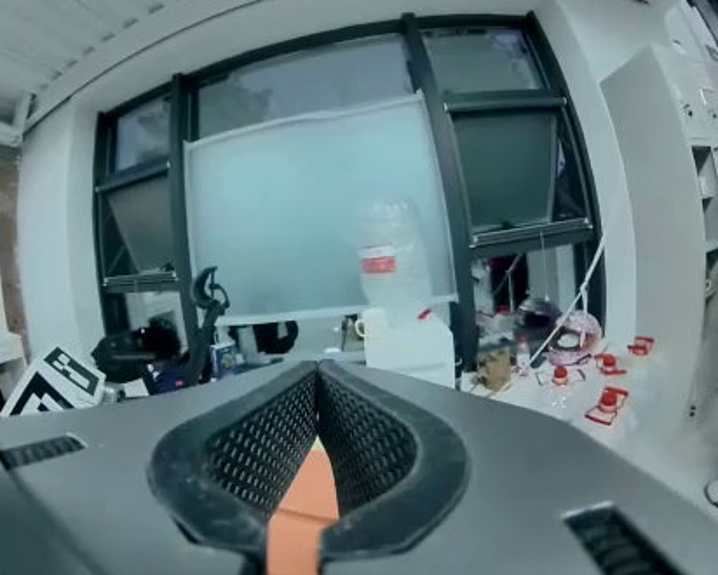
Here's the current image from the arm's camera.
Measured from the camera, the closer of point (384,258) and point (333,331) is point (384,258).
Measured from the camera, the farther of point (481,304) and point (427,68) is point (481,304).
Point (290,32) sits 1.123 meters from the camera.
